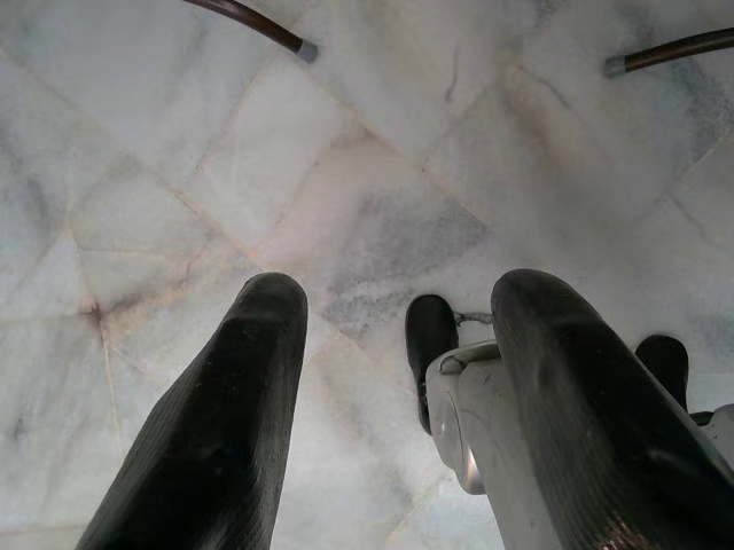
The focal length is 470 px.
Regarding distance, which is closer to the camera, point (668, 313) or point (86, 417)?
point (668, 313)

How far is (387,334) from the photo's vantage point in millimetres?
656

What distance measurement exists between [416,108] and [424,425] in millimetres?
445

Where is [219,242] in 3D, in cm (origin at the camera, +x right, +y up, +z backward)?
(-21.5, 4.6, -67.6)

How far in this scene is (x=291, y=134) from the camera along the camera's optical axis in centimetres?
66.7

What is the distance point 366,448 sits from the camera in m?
0.659

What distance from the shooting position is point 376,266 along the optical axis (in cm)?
65.8

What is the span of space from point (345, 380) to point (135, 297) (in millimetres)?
333

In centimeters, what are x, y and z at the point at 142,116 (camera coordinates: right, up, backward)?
(-33.2, 23.3, -68.5)

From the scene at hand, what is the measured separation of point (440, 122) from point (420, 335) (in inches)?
11.77

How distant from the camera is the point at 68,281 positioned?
695mm

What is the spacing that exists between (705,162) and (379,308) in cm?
49.3

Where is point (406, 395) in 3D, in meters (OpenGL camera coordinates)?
(0.055, -0.172, -0.654)

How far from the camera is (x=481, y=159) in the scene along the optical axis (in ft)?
2.129

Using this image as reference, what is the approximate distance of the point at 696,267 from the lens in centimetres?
63.1

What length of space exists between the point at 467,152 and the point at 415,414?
1.225 ft

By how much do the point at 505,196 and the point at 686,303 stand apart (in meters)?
0.288

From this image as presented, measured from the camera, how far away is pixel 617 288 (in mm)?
638

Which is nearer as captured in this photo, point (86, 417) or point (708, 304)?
point (708, 304)

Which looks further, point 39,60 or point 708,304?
point 39,60

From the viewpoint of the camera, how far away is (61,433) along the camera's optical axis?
0.698 metres
